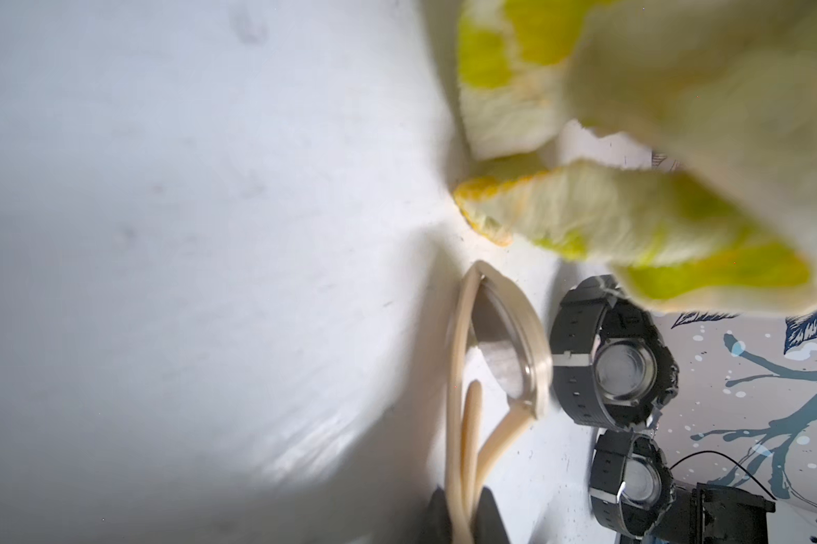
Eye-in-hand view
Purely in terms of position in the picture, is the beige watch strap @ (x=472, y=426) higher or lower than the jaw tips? higher
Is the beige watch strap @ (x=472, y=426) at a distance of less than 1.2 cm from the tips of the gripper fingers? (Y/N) N
